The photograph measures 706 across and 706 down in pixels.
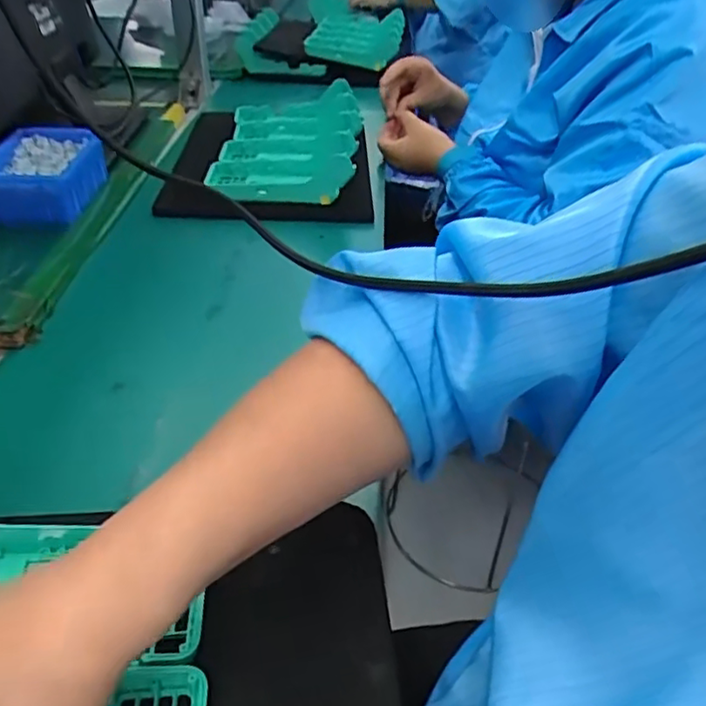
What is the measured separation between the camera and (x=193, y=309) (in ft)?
1.84

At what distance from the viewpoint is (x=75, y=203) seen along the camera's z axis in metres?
0.67

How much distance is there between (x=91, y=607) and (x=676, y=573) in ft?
0.66

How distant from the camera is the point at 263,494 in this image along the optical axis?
0.814 ft

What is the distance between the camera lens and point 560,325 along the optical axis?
249 millimetres

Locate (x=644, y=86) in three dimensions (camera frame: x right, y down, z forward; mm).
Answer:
(286, -261, 613)

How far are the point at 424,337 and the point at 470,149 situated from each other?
60.0cm

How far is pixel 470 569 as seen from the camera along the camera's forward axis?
1.13m

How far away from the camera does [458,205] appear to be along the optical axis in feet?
2.47

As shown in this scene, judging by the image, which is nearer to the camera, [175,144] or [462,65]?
[175,144]

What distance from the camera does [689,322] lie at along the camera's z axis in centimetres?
20.2

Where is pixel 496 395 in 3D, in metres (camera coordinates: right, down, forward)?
(0.060, 0.018, 0.263)

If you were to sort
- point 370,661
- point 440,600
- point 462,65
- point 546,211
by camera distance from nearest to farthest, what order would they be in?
point 370,661 → point 546,211 → point 440,600 → point 462,65

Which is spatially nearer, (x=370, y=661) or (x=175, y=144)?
(x=370, y=661)

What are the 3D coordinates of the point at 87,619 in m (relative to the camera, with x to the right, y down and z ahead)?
(-0.092, 0.092, 0.217)

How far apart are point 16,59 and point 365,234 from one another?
17.43 inches

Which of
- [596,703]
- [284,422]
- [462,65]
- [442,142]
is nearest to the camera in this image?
[596,703]

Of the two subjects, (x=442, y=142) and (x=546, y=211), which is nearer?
(x=546, y=211)

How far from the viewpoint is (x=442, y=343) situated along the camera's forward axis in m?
0.28

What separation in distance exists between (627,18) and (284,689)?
669mm

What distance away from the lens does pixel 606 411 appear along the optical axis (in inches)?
8.79

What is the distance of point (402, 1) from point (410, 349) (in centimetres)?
144.7

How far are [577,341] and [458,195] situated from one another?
54.2 centimetres
